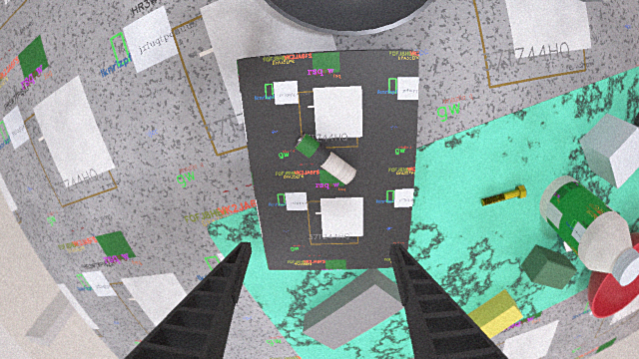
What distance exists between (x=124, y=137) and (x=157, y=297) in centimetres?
22.6

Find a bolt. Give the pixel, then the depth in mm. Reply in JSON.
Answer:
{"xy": [505, 195], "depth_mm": 279}

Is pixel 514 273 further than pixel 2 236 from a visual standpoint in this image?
No

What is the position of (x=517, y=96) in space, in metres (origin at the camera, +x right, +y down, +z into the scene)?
(0.180, -0.076, 0.248)

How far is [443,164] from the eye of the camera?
0.279m

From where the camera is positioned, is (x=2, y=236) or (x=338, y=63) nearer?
(x=338, y=63)

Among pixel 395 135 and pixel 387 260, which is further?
pixel 387 260

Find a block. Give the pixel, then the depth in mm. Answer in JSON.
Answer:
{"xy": [353, 309], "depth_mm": 321}

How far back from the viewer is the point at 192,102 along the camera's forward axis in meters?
0.267

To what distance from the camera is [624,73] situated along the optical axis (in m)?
0.221

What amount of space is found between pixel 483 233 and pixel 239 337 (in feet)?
1.120

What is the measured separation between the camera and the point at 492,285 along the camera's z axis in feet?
1.116

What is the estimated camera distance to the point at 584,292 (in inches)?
13.79

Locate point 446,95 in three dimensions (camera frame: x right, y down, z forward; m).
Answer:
(0.109, -0.072, 0.253)

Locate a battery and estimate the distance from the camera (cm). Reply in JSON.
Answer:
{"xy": [325, 159], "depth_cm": 24.2}

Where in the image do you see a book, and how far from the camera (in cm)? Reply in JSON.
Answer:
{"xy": [353, 128], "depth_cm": 24.5}

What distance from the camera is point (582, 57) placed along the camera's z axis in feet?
0.733

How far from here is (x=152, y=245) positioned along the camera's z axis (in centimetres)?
34.0

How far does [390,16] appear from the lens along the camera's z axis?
0.669ft

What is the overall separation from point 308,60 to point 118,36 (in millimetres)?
187

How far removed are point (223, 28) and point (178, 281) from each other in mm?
297

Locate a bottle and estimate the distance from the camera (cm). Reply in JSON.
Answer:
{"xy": [590, 228], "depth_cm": 20.9}
